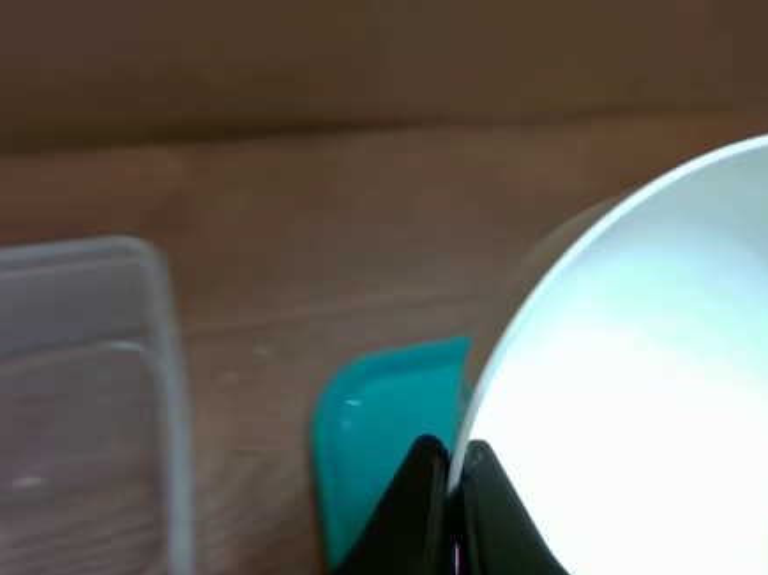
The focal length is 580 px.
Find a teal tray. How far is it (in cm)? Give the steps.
Position in the image: (385, 403)
Opposite edges: (318, 489), (462, 338)
Span in pixels = √((462 - 318)² + (489 - 338)²) = 209 px
Real span ≈ 13.7 cm
Distance from the camera = focal length × real span / span in pixels = 580 × 13.7 / 209 = 38.0 cm
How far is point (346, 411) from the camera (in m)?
0.374
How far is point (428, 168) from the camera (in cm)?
48.8
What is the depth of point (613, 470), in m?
0.130
